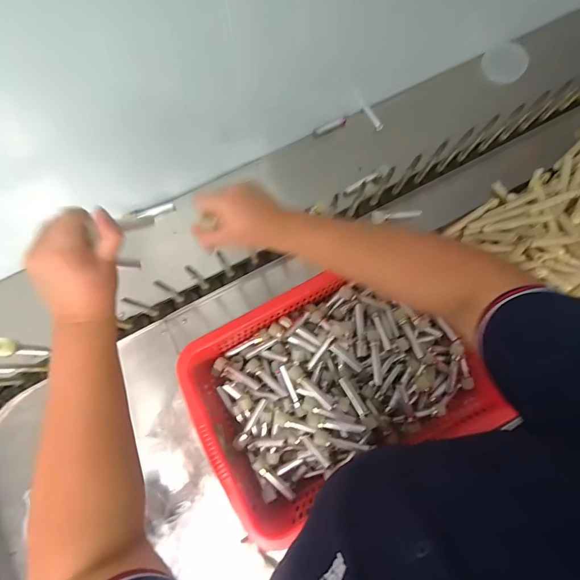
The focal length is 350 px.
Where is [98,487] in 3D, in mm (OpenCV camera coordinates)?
(-176, 181, 323)

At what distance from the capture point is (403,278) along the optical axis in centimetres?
39.8

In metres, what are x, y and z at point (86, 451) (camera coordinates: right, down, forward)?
(-0.187, 0.148, 0.323)

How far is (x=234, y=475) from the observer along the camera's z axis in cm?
57.9

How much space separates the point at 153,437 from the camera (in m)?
0.587

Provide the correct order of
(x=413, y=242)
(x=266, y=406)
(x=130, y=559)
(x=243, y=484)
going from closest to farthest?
(x=130, y=559), (x=413, y=242), (x=243, y=484), (x=266, y=406)

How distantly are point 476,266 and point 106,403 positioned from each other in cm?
39.0

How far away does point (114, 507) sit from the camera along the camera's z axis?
328 mm

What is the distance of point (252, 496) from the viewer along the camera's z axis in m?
0.593

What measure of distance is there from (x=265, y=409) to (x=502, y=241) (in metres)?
0.532

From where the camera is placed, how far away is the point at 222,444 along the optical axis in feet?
1.936

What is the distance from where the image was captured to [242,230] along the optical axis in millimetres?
417

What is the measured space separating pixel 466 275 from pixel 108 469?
0.399 metres

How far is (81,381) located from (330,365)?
0.427 meters

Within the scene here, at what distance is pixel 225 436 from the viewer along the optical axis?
1.999 ft

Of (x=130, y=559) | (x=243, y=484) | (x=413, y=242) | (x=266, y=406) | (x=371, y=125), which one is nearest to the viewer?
(x=130, y=559)

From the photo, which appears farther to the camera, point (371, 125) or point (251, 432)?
point (371, 125)

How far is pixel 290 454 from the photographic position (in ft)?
2.177

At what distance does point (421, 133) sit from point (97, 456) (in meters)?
0.833

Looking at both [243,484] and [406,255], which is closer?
[406,255]

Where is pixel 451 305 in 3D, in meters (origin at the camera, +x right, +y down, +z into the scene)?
(0.172, 0.016, 0.374)

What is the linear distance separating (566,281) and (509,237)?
0.397 ft
